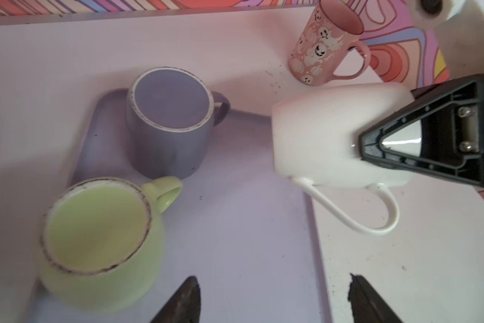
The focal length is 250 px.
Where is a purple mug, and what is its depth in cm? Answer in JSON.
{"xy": [168, 133], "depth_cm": 21.7}
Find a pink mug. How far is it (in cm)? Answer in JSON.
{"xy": [325, 41], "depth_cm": 40.2}
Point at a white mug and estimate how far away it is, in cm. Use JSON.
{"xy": [317, 140], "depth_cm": 17.8}
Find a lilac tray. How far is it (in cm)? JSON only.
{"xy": [244, 233], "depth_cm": 28.9}
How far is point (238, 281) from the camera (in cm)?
26.2
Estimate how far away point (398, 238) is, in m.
0.384
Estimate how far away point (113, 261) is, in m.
0.145
